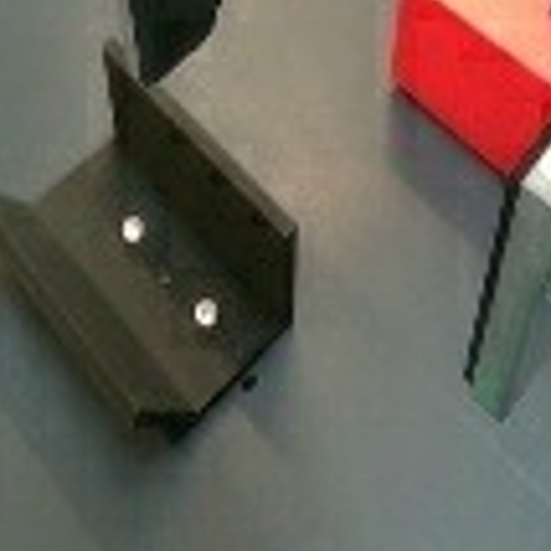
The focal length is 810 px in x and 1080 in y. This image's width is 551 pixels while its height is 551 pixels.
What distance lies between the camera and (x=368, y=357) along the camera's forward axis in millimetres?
351

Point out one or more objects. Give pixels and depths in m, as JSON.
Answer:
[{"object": "fixture", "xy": [141, 260], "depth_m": 0.367}]

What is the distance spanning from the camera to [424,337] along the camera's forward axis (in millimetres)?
356

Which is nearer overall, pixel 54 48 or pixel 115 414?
pixel 115 414

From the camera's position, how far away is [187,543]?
1.015 feet

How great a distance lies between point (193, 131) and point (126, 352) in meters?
0.076

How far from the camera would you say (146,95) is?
0.357 metres

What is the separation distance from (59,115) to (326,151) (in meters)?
0.139

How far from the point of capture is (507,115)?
380mm

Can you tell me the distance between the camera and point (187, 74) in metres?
0.435

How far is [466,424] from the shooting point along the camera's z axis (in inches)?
13.17

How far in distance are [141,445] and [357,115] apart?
176mm

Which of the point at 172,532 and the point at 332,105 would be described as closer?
the point at 172,532

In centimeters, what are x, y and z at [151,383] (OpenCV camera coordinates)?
(-4.9, 3.3, 32.2)

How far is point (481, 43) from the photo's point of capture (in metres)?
0.374

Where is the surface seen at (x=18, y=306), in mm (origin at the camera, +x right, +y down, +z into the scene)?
(-116, 11, 363)

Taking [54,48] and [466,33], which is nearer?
[466,33]

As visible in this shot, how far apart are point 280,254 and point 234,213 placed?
0.028 meters
